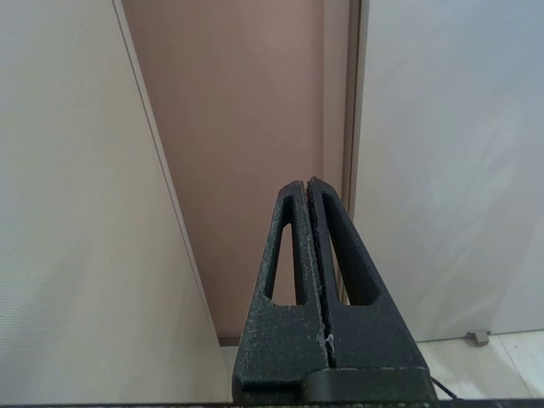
**I'd like the distance from the camera to pixel [56, 139]. Use inches. Roughly is fine. Write numbers in words.**
Eleven inches

**How big is the depth gap between pixel [261, 200] and pixel [380, 68] (inches)? Roughly is fine. Write numbers in words.**
Seven inches

**Depth to pixel [459, 353], please. Use inches. Roughly is fine. Write numbers in words.**
Thirty-two inches

**In this picture, how far from the camera is pixel [408, 99] (inches)? Roughly is fine. Write numbers in words.**
Twenty-one inches

**Need depth of pixel [323, 17] from the camera. Use inches. Roughly is fine. Write numbers in words.**
Nineteen inches

**How far is pixel [408, 99] from pixel [261, 200] (inches)? Roughly is fine. Write numbers in words.**
Twelve inches

**What depth would a depth sensor at the camera report for pixel [108, 121] (inches)? Roughly is fine. Write numbers in words.**
Fourteen inches

**Could you work out the distance between pixel [459, 353] and pixel [108, 121] (inches)? Roughly is fine. Write numbers in words.**
Thirty-four inches

